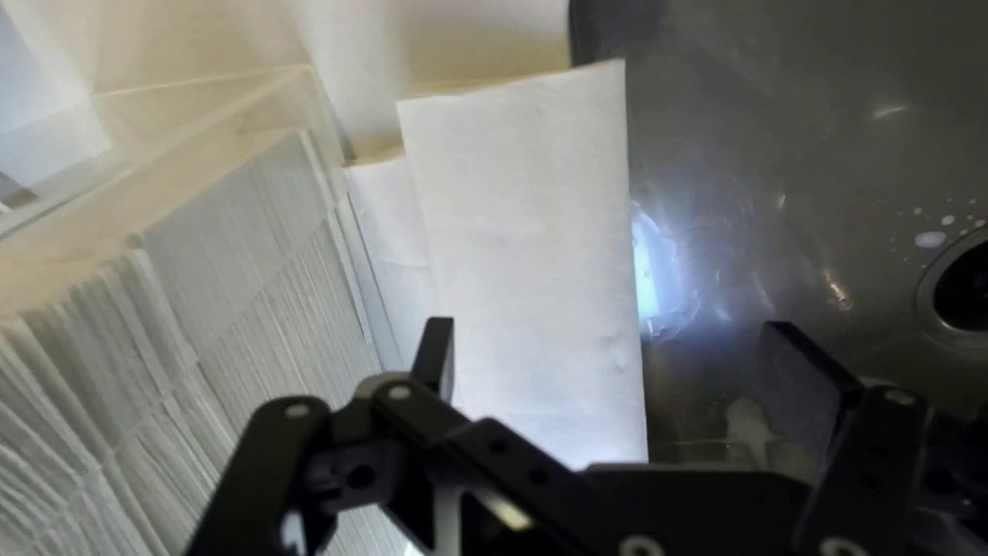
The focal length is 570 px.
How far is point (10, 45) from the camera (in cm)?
22.5
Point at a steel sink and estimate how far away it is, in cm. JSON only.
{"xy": [773, 155], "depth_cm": 37.2}
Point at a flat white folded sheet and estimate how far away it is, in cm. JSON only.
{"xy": [533, 262], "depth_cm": 22.3}
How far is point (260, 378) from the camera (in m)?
0.19
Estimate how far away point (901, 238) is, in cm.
39.3
